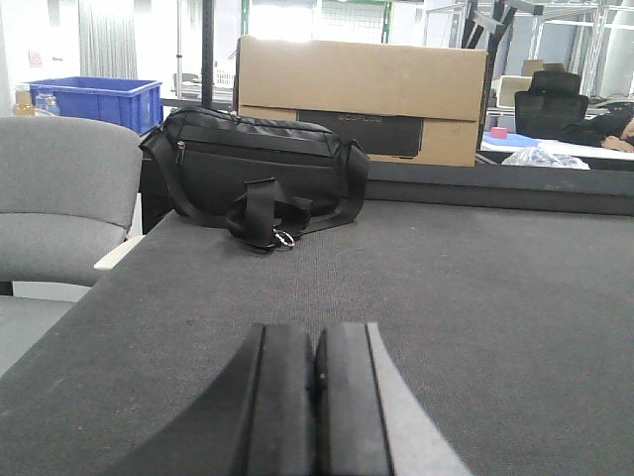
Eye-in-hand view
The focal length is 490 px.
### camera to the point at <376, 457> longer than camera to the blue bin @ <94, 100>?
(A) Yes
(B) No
(B)

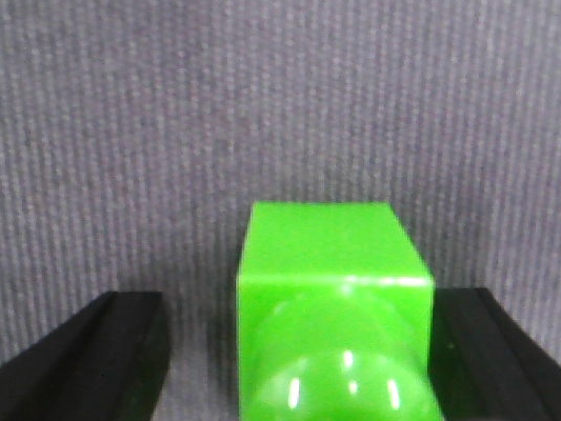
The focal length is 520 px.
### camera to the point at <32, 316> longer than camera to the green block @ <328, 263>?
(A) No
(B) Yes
(B)

